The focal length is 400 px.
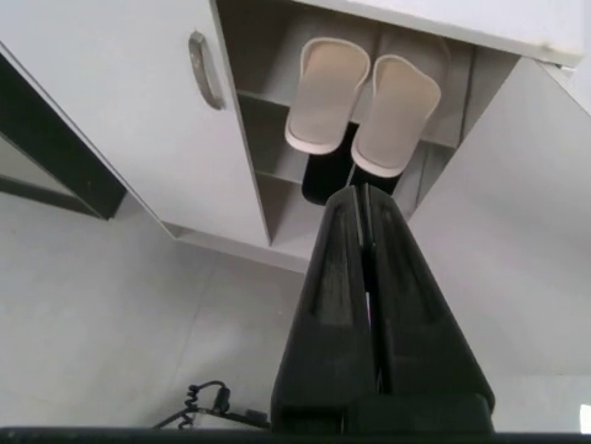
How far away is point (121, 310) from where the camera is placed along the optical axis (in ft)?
3.61

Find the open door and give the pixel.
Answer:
[580, 234]

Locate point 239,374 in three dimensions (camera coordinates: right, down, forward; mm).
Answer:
(-140, 386, 1042)

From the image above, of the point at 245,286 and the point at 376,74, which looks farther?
the point at 245,286

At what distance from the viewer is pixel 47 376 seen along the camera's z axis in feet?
3.49

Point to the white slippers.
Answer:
(394, 114)

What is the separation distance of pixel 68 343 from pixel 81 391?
126mm

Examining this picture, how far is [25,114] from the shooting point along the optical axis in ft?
2.67

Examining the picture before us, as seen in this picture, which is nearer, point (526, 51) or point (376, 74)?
point (526, 51)

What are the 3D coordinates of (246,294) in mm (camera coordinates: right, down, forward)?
(-128, 192, 1096)

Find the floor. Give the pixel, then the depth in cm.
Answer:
(75, 307), 110.8 cm

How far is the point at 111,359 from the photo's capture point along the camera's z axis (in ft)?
3.50

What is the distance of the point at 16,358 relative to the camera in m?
1.08

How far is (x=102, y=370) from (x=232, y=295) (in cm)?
36.5

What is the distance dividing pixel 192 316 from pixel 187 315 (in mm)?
13

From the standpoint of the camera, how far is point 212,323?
1.08 m

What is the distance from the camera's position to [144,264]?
112.3 cm

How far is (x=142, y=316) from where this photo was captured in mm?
1093

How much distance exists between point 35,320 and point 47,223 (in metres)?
0.26

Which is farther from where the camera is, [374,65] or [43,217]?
[43,217]
